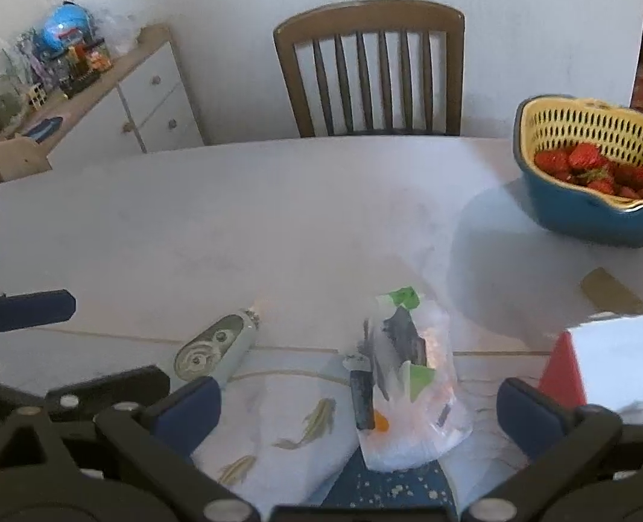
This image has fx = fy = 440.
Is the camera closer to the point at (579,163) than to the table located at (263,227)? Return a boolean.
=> True
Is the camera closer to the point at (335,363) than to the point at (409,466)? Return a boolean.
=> False
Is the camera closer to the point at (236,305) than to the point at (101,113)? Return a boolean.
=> True
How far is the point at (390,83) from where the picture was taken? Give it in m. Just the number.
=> 1.129
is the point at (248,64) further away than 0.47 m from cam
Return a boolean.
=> True
